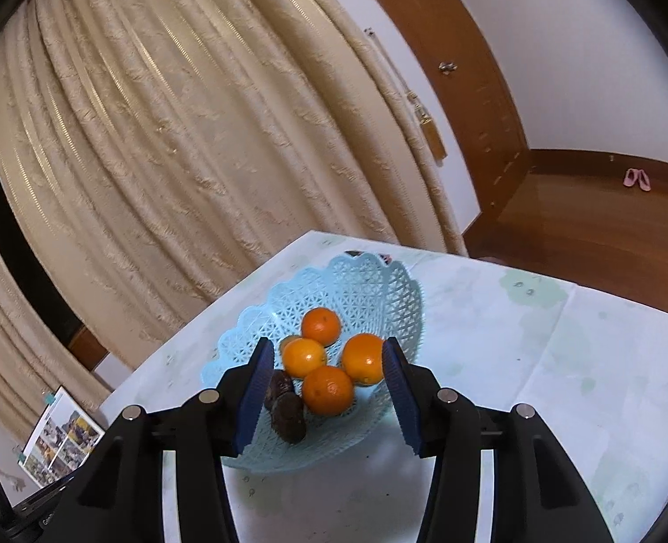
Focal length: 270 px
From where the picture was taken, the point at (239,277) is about 0.783 m away.
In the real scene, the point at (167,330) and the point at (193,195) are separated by 0.360 m, point to point.
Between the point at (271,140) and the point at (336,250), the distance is 0.435 m.
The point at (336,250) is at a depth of 0.439 m.
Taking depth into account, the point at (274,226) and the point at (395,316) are 0.651 m apart.
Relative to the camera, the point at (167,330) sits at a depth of 0.597 m.
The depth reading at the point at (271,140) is 0.671 m.
